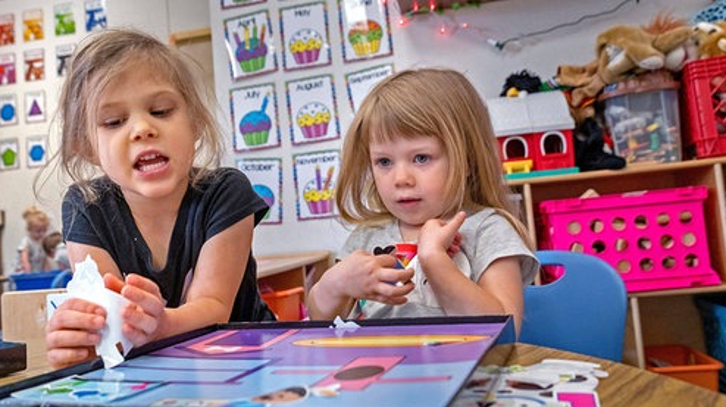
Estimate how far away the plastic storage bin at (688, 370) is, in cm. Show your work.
Opposite edges: (644, 350), (719, 374)
Actual size ≈ 25.6 cm
Size in pixels = √((719 − 644)² + (374 − 350)²) = 79 px
Focal length ≈ 590 px
Distance from the camera = focal length × actual size / size in pixels = 590 × 25.6 / 79 = 191.2 cm
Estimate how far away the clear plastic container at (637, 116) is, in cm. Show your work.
Opposite edges: (643, 73), (643, 162)
Actual size ≈ 28.5 cm
Size in pixels = 162 − 73 = 89 px
Distance from the camera = focal length × actual size / size in pixels = 590 × 28.5 / 89 = 188.9 cm
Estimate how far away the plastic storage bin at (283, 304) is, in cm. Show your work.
Opposite edges: (262, 298), (303, 298)
Actual size ≈ 12.3 cm
Size in pixels = 303 − 262 = 41 px
Distance from the camera = focal length × actual size / size in pixels = 590 × 12.3 / 41 = 177.0 cm
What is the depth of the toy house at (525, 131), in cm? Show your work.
Opposite edges: (492, 124), (574, 124)
Actual size ≈ 26.6 cm
Size in pixels = 574 − 492 = 82 px
Distance from the camera = focal length × actual size / size in pixels = 590 × 26.6 / 82 = 191.4 cm
